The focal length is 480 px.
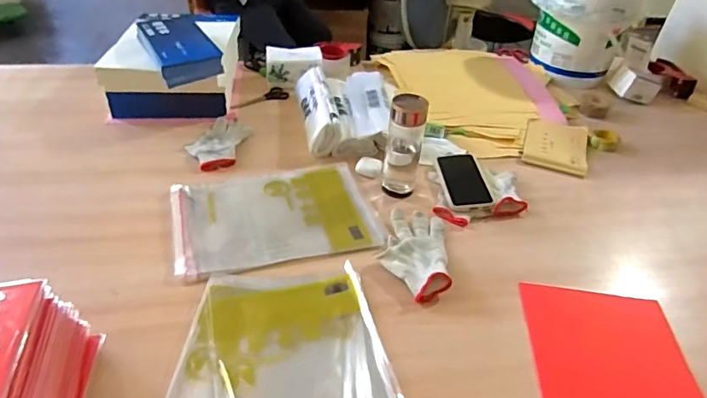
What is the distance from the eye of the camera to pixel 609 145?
1066 mm

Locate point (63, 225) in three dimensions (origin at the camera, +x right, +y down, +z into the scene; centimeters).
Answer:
(-47.9, 4.3, 77.1)

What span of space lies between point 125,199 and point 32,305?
1.188ft

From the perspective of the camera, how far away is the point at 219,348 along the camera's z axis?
61.7 cm

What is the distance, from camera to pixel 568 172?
1.00 m

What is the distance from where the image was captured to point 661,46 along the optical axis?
4.737 ft

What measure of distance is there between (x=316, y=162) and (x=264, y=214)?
190 millimetres

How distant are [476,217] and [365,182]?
0.22 meters

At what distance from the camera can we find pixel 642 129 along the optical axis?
1.17 meters

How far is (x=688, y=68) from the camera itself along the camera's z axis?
4.496 feet

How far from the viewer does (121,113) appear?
103.8cm

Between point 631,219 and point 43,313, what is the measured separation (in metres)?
0.94

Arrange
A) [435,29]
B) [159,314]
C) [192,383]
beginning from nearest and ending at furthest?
[192,383], [159,314], [435,29]

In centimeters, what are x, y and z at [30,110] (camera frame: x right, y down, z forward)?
(-72.6, -19.9, 104.6)

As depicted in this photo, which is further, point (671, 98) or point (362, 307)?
point (671, 98)

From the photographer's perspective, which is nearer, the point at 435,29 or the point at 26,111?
the point at 26,111

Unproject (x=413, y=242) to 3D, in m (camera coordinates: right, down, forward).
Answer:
(0.099, 0.073, 0.793)

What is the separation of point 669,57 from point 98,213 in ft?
5.08

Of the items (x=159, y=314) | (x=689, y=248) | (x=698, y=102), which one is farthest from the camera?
(x=698, y=102)

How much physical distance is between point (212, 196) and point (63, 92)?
47.2cm

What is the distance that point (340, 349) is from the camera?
0.63 metres

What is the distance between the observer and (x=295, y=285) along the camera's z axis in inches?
28.09

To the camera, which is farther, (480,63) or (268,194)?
(480,63)
